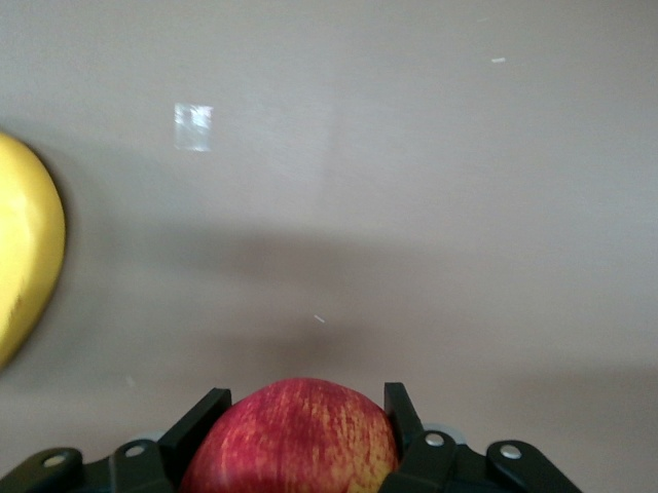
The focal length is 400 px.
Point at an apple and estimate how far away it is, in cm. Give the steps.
Position in the image: (309, 435)
Opposite edges: (207, 435), (393, 435)
Size in pixels = 393 − 207 = 186 px
Real size ≈ 5.5 cm
Depth = focal length × real size / size in pixels = 400 × 5.5 / 186 = 11.8 cm
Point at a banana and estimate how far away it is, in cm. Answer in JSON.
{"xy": [33, 228], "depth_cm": 24.3}
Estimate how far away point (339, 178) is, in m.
0.280
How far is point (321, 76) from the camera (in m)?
0.267
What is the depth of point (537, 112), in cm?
28.1
